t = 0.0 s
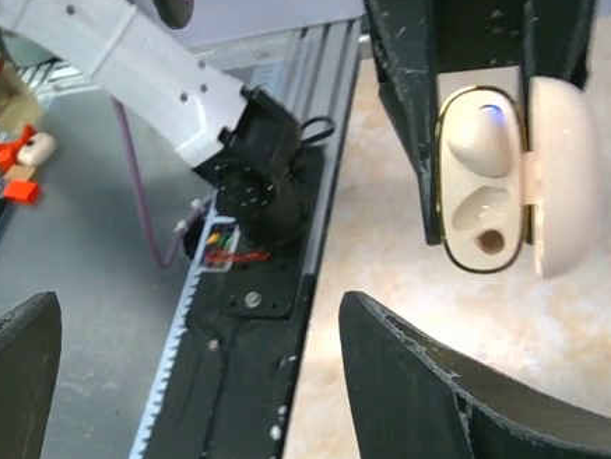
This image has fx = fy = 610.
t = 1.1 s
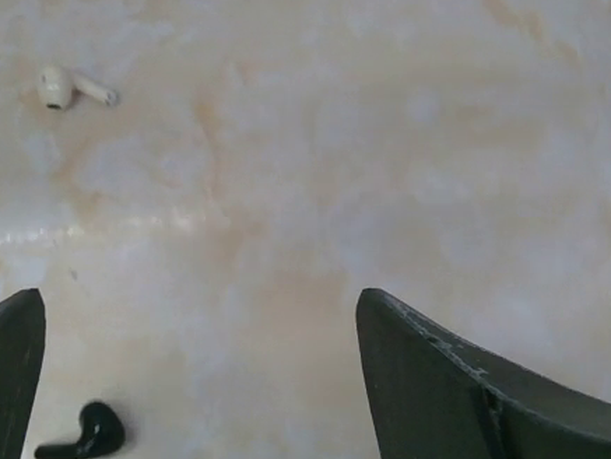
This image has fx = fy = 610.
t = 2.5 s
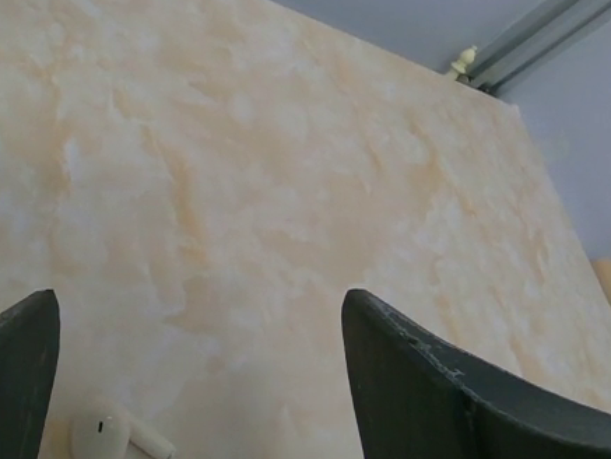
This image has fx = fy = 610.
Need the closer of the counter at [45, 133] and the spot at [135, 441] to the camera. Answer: The spot at [135, 441].
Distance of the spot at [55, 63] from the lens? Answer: 8.3 in.
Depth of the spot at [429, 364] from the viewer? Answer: 3.9 in.
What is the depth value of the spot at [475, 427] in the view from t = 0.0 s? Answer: 3.1 in.
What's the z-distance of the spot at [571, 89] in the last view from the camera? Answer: 19.9 in.
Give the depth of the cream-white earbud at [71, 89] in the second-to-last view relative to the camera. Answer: 9.3 in.
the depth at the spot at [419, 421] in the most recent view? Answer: 3.9 in.
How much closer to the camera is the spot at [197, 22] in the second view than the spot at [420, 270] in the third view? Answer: 1.9 in.
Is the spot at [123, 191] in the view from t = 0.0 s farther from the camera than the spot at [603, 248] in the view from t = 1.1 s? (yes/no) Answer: Yes.
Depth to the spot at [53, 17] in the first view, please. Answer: 15.7 in.
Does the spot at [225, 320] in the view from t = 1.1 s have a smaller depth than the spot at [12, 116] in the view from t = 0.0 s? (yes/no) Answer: Yes.
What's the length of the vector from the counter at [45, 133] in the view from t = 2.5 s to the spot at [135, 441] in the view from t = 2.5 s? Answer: 4.1 in.
